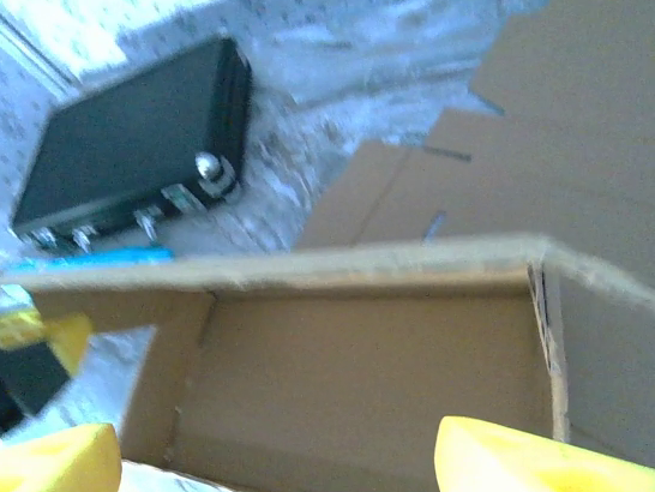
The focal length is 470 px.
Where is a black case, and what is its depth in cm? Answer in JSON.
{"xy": [149, 150], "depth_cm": 48.8}
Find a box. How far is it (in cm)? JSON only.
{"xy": [301, 376], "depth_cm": 36.7}
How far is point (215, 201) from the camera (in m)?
0.480
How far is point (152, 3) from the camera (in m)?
0.647
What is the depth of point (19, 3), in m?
0.715
